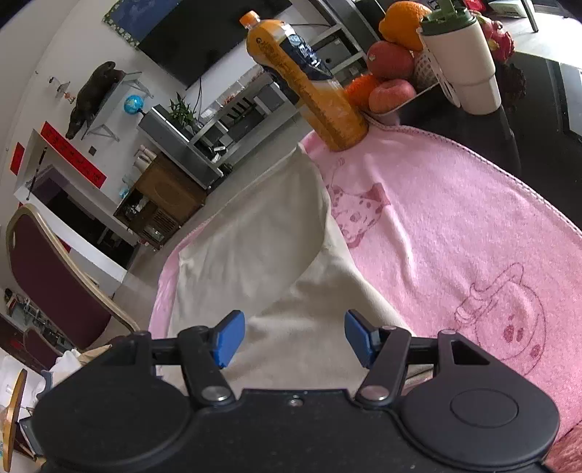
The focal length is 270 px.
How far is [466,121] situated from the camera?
0.292 meters

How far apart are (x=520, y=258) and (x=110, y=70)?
272.5cm

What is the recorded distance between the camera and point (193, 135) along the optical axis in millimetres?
2124

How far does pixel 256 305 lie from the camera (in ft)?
1.141

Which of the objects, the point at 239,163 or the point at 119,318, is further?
the point at 239,163

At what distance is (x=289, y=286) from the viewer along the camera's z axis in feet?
1.079

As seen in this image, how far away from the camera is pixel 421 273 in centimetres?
22.8

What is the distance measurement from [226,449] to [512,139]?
1.207 feet

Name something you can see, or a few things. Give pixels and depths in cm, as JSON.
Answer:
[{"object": "orange juice bottle", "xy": [309, 80], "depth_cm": 36.4}, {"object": "white tumbler", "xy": [462, 62], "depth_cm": 22.9}, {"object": "wall-mounted television", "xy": [203, 40], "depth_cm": 165.6}, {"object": "pink blanket", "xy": [454, 225], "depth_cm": 23.0}]

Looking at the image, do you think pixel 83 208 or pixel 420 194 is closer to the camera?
pixel 420 194

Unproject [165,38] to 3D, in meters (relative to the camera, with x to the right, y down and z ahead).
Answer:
(-1.122, -1.827, 1.563)

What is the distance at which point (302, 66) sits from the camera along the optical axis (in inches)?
13.69

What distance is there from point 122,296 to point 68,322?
8.691ft

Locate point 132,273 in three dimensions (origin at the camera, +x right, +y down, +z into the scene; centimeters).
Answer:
(-205.9, 26.0, 295.1)

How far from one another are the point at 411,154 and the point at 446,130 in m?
0.069

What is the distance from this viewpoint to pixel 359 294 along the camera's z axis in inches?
9.21

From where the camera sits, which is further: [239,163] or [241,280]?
[239,163]

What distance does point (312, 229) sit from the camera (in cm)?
36.5
